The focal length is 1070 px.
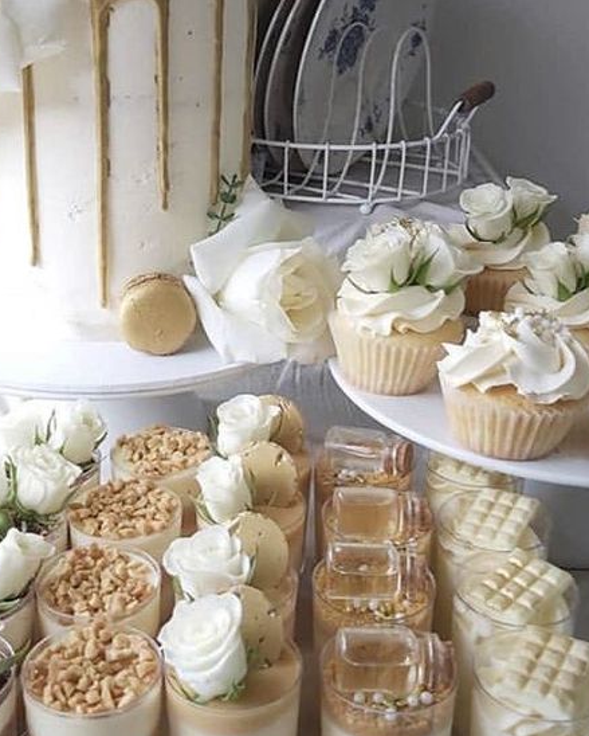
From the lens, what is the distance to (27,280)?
870 millimetres

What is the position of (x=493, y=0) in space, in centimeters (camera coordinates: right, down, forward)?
(28, -52, 151)

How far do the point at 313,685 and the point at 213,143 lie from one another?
42cm

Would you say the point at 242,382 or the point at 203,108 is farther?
the point at 242,382

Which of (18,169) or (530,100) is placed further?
(530,100)

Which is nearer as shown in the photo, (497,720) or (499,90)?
(497,720)

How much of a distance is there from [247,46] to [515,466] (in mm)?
402

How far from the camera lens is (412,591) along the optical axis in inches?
28.0

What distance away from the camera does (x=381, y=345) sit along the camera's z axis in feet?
2.61

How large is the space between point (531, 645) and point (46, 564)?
31 cm

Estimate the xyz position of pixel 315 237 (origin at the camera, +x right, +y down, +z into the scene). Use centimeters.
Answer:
(2, -13, 109)

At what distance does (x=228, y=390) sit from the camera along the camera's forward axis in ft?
3.95

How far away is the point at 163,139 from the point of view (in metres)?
0.82

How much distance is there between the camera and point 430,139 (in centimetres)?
115

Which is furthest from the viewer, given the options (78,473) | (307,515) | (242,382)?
(242,382)

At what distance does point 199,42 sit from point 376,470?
358mm

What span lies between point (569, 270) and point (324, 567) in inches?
11.9

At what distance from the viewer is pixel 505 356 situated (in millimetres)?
733

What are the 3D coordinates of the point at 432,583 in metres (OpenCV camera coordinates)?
(0.09, 0.14, 0.72)

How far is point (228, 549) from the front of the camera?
2.20 feet

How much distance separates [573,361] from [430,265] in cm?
13

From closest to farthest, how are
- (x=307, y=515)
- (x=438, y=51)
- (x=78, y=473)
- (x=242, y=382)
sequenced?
1. (x=78, y=473)
2. (x=307, y=515)
3. (x=242, y=382)
4. (x=438, y=51)

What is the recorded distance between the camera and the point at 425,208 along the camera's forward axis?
1154mm
